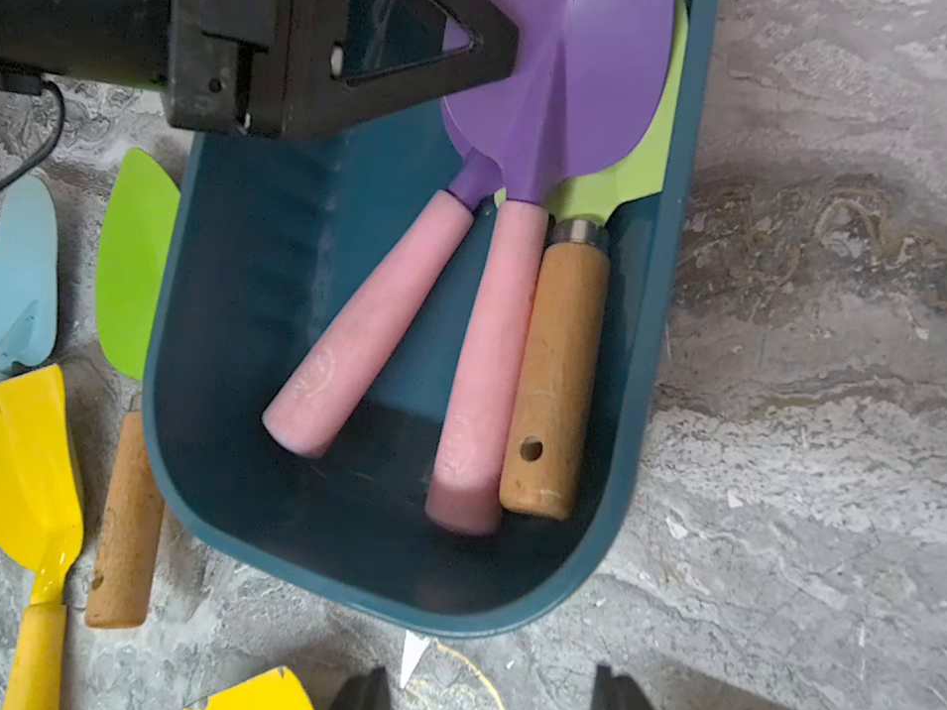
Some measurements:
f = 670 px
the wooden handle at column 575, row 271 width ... 0.02 m
